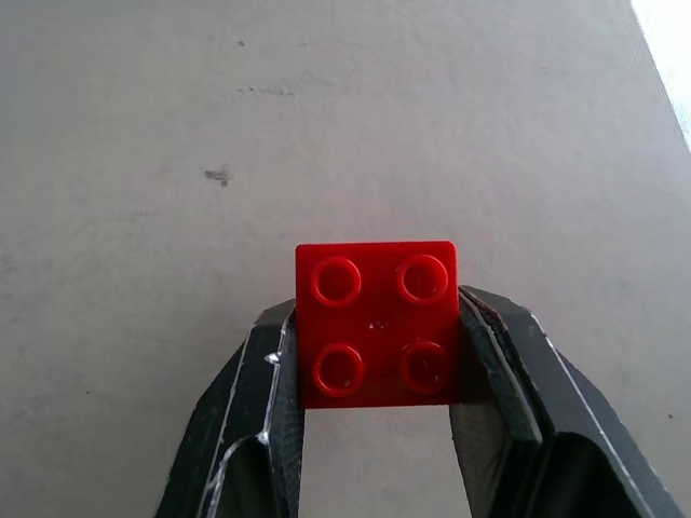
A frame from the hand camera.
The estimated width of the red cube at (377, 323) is 30 mm.
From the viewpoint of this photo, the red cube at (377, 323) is 79 mm away.
